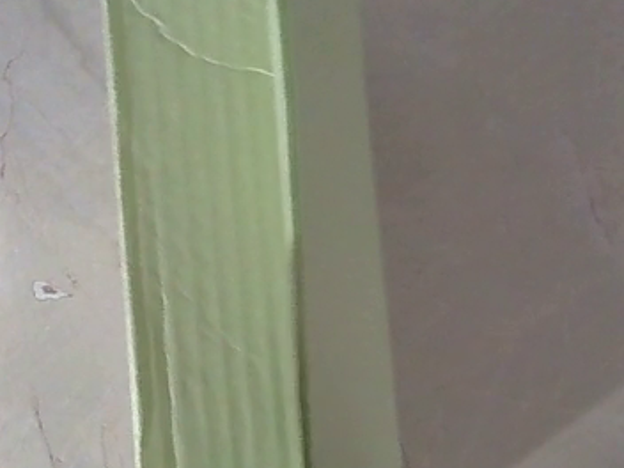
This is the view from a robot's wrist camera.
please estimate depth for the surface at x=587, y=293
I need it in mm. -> Around 208 mm.
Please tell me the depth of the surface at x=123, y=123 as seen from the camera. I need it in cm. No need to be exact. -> Somewhere near 11 cm.
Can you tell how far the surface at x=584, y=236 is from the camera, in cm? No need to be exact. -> Roughly 21 cm.
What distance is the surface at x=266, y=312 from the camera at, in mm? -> Roughly 110 mm.
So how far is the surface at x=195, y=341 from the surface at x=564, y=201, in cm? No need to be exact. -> I get 14 cm.
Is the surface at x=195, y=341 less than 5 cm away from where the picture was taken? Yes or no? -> no
